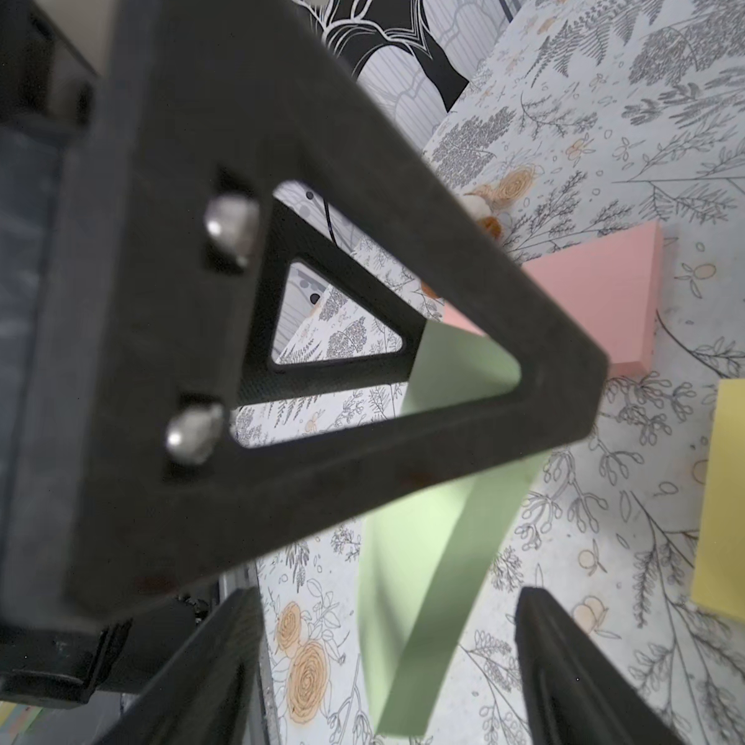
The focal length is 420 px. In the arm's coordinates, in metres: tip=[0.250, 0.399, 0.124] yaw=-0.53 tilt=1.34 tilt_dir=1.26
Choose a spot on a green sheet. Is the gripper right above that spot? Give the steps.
Green sheet: at (433, 536)
Going straight down, the gripper lands at: (390, 610)
Gap right in the image ≈ 0.023 m
Gap up in the image ≈ 0.006 m
Image right, in the arm's axes = (cos(yaw), sin(yaw)) = (cos(-0.53), sin(-0.53)) = (0.863, -0.506)
Image up, in the arm's axes = (-sin(yaw), cos(yaw)) = (0.506, 0.863)
Move = gap right × image right + gap up × image up = 0.023 × (0.863, -0.506) + 0.006 × (0.506, 0.863) = (0.023, -0.006) m
New position = tip + move = (0.250, 0.399) + (0.023, -0.006) = (0.273, 0.393) m
Distance to move = √(0.023² + (-0.006)²) = 0.024 m
Lined up (within 0.02 m)? 0.024 ≥ 0.02, so no
